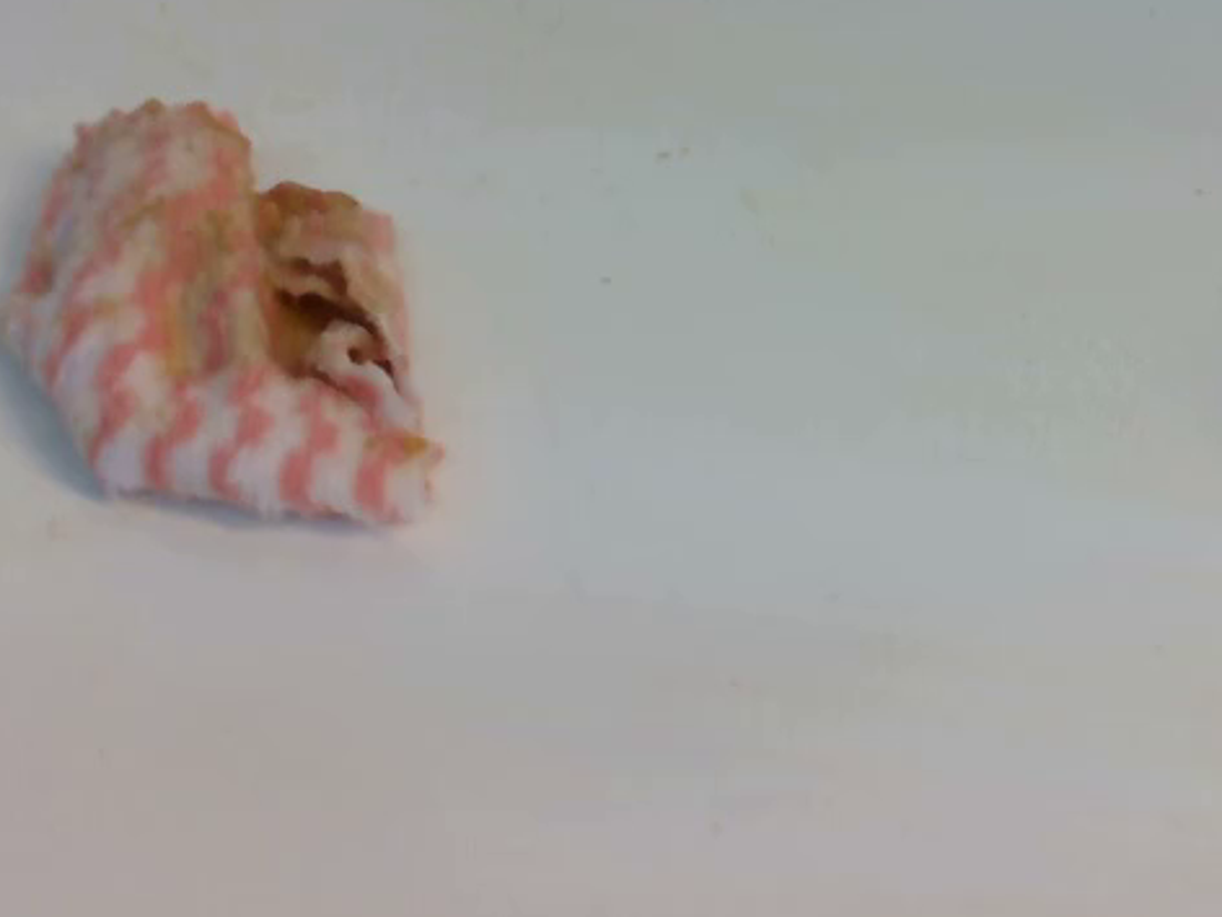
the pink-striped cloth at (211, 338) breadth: 9 cm
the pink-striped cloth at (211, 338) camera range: 33 cm
